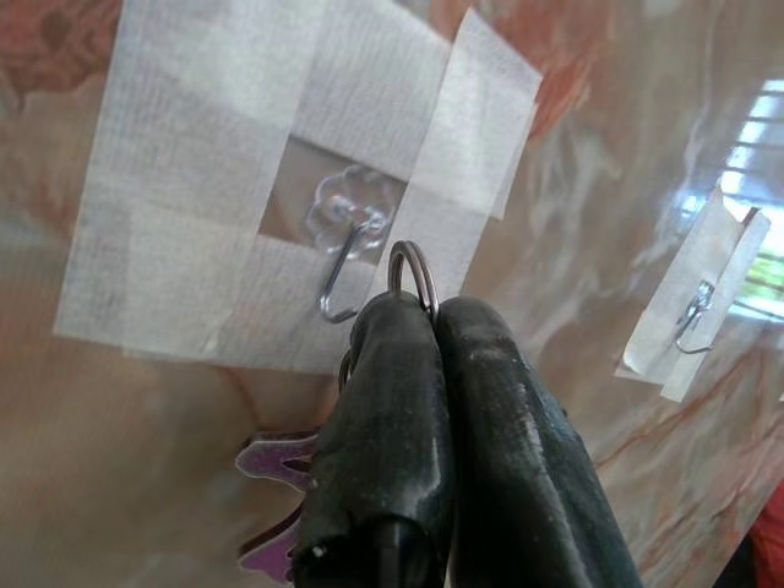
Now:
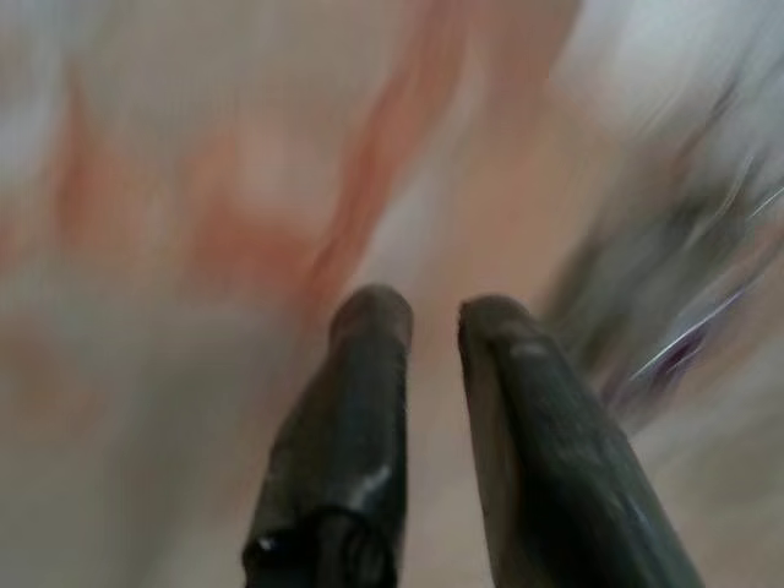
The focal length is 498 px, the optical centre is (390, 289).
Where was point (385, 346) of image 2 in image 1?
on the gripper
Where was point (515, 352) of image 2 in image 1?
on the gripper
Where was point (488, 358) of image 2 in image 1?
on the gripper
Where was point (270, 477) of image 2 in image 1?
on the gripper
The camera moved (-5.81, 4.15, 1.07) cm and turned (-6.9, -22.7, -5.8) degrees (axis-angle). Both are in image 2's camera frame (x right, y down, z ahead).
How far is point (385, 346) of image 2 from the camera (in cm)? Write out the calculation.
Match in image 1: it moves with the camera, so can't triangulate
Depth by eye ≈ 7.4 cm
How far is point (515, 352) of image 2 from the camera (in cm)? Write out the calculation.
Match in image 1: it moves with the camera, so can't triangulate
Depth by eye ≈ 7.1 cm
